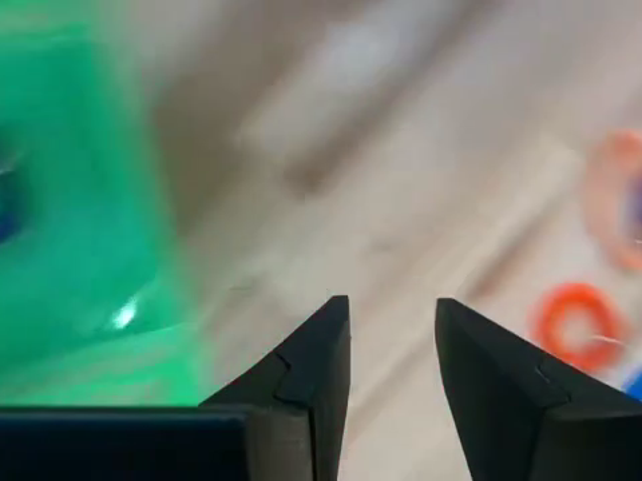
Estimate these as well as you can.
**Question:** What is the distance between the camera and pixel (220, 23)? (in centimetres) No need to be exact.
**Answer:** 18 cm

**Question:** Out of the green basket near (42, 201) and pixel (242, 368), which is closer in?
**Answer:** the green basket near (42, 201)

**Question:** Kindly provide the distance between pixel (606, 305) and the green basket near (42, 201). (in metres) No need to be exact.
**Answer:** 0.29 m

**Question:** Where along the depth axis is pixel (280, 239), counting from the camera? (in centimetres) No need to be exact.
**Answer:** 20 cm

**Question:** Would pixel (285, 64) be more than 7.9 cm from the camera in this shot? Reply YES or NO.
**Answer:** YES

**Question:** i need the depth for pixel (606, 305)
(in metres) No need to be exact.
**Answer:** 0.24 m

